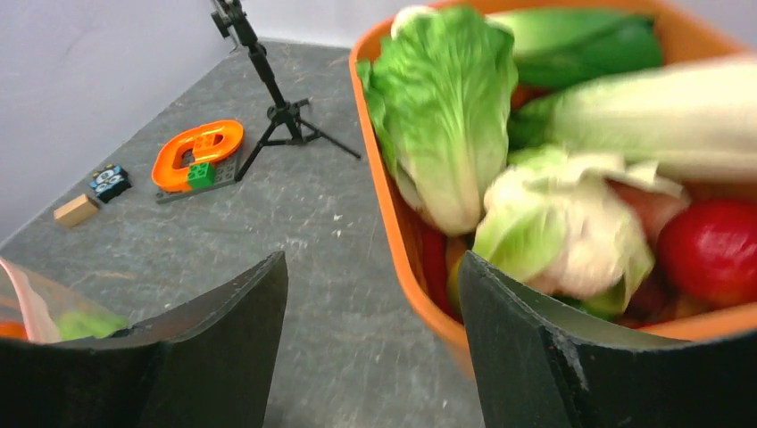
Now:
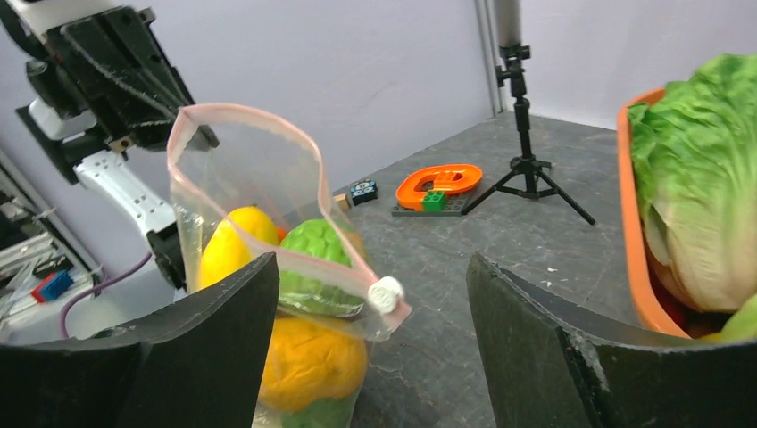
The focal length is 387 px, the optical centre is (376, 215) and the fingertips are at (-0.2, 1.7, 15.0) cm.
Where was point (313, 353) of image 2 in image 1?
out of view
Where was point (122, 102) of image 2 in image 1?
out of view
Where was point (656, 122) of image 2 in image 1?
[381, 83]
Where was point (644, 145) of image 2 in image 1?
[377, 110]
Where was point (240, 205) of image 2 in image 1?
out of view
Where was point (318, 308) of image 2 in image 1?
out of view
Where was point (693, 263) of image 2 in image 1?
[437, 202]
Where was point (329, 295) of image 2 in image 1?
out of view
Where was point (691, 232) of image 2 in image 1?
[430, 178]
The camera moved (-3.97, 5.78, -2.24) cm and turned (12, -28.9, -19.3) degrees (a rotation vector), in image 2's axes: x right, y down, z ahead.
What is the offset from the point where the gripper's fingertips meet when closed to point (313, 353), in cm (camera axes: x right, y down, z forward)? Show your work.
Match in image 1: out of view, so can't triangulate
Estimated depth ≈ 24.1 cm
Right of the camera = (x - centre x) * depth / focal length = (313 - 376) * 24.1 / 387 = -3.9 cm
Down from the camera = (y - centre y) * depth / focal length = (353 - 215) * 24.1 / 387 = 8.6 cm
From the fingertips = (right, down, depth) - fingertips = (-3.9, 8.6, 24.1) - (-0.2, 1.7, 15.0) = (-3.7, 6.9, 9.1) cm
Would the fingertips close on that exact spot? no
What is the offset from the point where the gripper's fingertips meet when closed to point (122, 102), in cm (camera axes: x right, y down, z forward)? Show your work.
Match in image 1: out of view, so can't triangulate
Estimated depth ≈ 29.4 cm
Right of the camera ≈ -19.5 cm
Down from the camera ≈ -8.7 cm
From the fingertips = (right, down, depth) - fingertips = (-19.5, -8.7, 29.4) - (-0.2, 1.7, 15.0) = (-19.3, -10.4, 14.4) cm
Would the fingertips close on that exact spot? no
